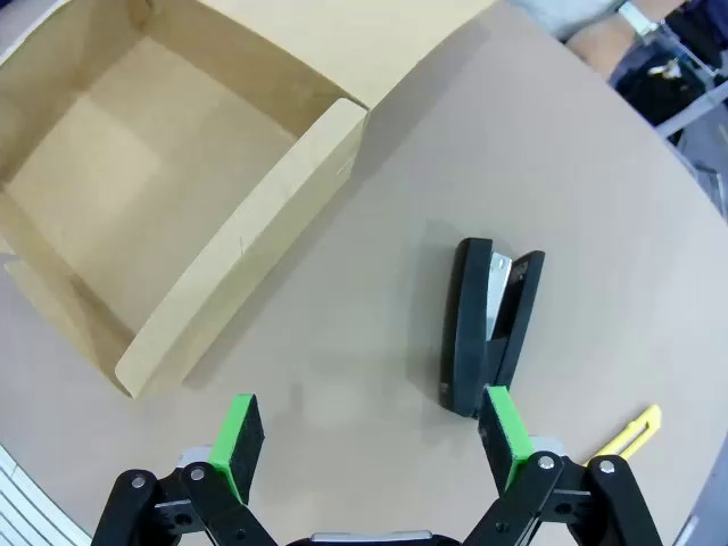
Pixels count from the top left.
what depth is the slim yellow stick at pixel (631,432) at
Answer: 11 inches.
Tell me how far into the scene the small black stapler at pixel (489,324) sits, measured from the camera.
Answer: 10 inches.
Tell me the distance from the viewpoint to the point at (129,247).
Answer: 10 inches.
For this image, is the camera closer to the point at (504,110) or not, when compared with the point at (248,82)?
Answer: No.
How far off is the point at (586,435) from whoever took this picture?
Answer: 11 inches.
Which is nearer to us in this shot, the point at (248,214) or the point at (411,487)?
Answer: The point at (248,214).
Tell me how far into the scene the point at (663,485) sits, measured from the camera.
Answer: 11 inches.
